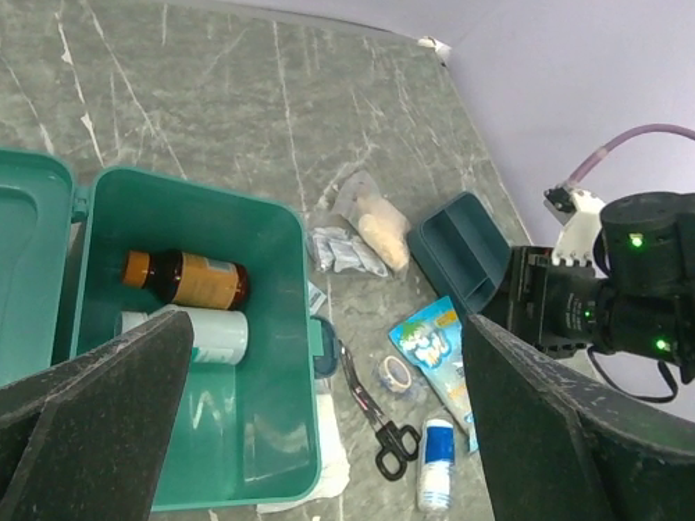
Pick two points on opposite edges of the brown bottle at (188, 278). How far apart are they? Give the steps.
Real size ≈ 10.2 cm
Edge pixels: (122, 271), (248, 285)
Size in pixels = √((248 − 122)² + (285 − 271)²) = 127 px
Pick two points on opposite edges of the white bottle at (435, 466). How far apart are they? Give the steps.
Real size ≈ 8.9 cm
Edge pixels: (433, 512), (439, 418)
Size in pixels = √((439 − 433)² + (512 − 418)²) = 94 px
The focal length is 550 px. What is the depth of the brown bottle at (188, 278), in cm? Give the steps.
Depth = focal length × real size / size in pixels = 550 × 10.2 / 127 = 44.2 cm
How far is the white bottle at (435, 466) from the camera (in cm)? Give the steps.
Depth = focal length × real size / size in pixels = 550 × 8.9 / 94 = 52.1 cm
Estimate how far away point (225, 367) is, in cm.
47.4
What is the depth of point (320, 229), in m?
0.585
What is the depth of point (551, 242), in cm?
87.9
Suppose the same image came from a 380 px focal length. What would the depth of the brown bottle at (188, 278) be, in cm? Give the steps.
Depth = focal length × real size / size in pixels = 380 × 10.2 / 127 = 30.5 cm
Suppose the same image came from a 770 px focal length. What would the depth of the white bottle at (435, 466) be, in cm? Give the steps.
Depth = focal length × real size / size in pixels = 770 × 8.9 / 94 = 72.9 cm
